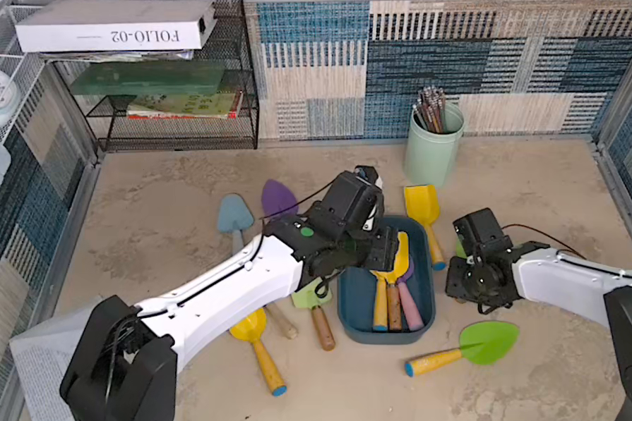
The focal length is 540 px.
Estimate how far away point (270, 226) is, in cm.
61.9
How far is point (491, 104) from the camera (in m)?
1.207
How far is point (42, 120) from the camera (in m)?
1.077
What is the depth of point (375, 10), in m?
1.023
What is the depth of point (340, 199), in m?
0.659
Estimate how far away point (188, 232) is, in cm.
108.4
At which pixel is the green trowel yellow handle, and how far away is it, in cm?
(483, 343), 92.4 cm
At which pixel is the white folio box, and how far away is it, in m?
(110, 29), 0.802 m
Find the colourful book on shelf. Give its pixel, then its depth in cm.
(209, 105), 102.5 cm
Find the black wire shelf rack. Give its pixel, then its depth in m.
(205, 99), 1.043 m
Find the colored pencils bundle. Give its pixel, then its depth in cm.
(430, 105), 105.4 cm
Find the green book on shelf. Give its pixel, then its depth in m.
(96, 80), 1.011 m
